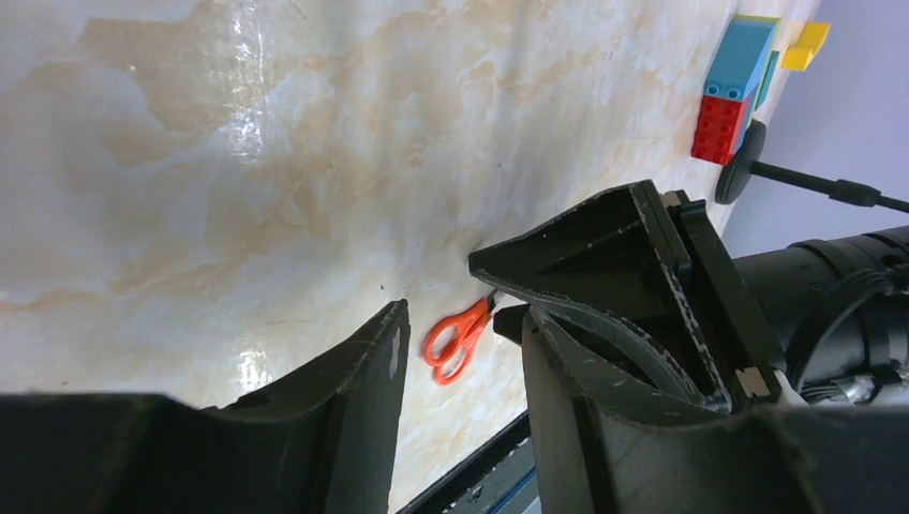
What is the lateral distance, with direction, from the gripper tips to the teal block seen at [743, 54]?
0.224 metres right.

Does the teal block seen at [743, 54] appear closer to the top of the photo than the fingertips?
Yes.

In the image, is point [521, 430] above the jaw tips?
No.

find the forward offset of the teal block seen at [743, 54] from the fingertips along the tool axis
0.279 metres.

